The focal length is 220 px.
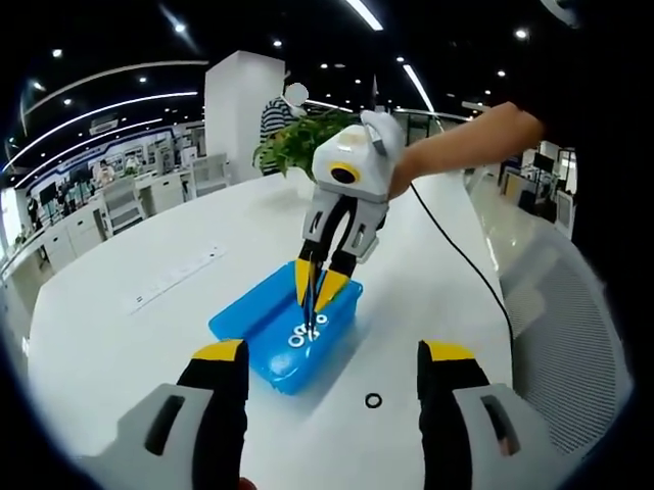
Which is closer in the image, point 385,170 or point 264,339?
point 385,170

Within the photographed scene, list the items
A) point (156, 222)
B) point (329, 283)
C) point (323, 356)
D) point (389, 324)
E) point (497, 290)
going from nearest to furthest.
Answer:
point (329, 283) → point (323, 356) → point (389, 324) → point (497, 290) → point (156, 222)

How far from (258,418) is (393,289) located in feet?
0.923

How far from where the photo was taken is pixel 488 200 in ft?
12.379

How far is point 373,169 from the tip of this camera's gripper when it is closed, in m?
0.138

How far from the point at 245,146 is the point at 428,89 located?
4402 millimetres

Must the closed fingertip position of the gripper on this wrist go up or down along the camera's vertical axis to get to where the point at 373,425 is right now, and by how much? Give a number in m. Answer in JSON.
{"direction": "down", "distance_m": 0.120}

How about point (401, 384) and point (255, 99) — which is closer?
point (401, 384)

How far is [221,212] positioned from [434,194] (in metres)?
0.936

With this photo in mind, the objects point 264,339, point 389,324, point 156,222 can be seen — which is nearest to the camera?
point 264,339

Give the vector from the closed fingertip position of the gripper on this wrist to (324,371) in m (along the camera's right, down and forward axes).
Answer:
(-0.012, 0.086, 0.103)

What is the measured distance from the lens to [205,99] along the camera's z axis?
2574 mm

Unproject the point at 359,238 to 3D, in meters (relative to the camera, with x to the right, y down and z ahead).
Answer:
(0.028, -0.007, 0.215)

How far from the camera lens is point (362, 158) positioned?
165mm

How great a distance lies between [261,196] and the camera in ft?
2.796

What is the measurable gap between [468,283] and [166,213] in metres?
1.063

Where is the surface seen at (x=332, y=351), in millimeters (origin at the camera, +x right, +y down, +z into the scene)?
(1, 131, 244)

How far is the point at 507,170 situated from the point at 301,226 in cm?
605.1

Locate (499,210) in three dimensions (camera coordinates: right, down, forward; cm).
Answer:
(338.1, -70.7, 335.3)

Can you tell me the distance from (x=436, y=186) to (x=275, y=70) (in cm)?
347.5

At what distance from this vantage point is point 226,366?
7.4 cm

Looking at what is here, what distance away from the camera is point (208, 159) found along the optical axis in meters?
2.184

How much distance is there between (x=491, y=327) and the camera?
0.825 feet

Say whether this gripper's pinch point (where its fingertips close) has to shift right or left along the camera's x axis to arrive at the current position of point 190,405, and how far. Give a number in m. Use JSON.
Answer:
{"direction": "left", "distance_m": 0.050}

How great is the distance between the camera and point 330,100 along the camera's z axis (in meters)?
4.731

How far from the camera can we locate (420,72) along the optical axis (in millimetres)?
3135

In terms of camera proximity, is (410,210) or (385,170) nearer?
(385,170)
